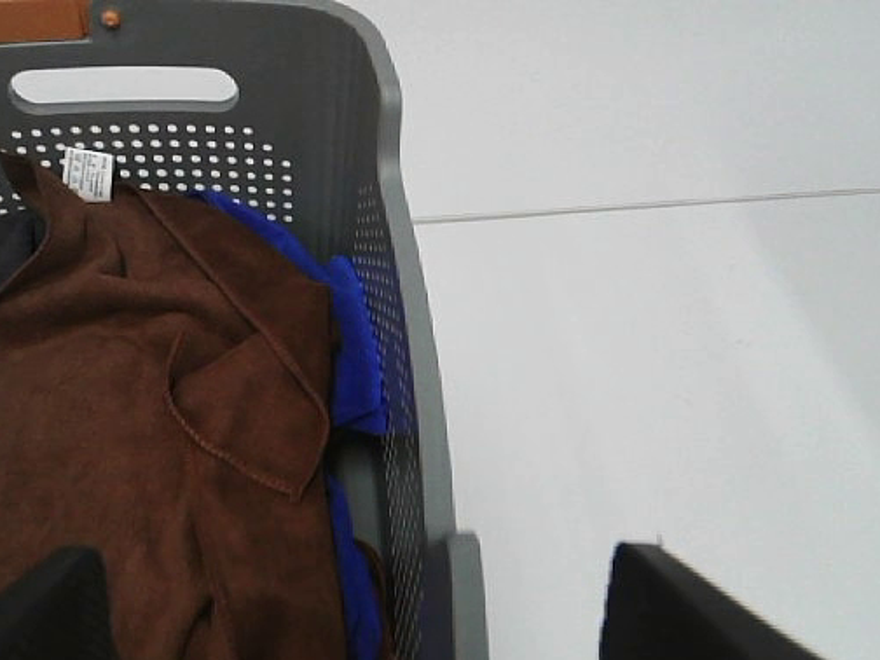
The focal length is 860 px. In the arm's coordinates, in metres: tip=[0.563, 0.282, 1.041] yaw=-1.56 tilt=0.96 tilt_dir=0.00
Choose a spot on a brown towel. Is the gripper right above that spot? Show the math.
Brown towel: at (138, 418)
Going straight down, the gripper lands: below the image
Error right in the image ≈ -0.087 m
Error up in the image ≈ 0.163 m
Image right, in the arm's axes = (cos(yaw), sin(yaw)) = (cos(-1.56), sin(-1.56)) = (0.011, -1.000)
Image up, in the arm's axes = (-sin(yaw), cos(yaw)) = (1.000, 0.011)
Move = error right · image right + error up · image up = -0.087 · (0.011, -1.000) + 0.163 · (1.000, 0.011) = (0.162, 0.089) m
New position = tip + move = (0.563, 0.282) + (0.162, 0.089) = (0.725, 0.371) m
Distance to move = √(0.162² + 0.089²) = 0.185 m
Lined up (within 0.02 m)? 0.185 ≥ 0.02, so no
